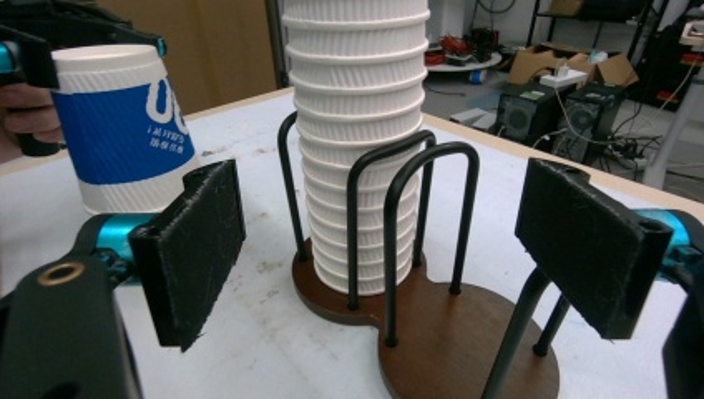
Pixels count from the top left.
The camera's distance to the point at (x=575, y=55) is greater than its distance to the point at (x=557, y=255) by 2.35 m.
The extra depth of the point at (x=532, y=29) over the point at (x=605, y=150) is 1.22 m.
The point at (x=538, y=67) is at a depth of 2.42 m.
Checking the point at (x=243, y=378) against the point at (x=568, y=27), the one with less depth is the point at (x=243, y=378).
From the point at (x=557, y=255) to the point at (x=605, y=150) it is 2.01 m.
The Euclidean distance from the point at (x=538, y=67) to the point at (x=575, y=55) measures 0.28 m.
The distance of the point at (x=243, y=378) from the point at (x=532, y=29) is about 3.46 m.
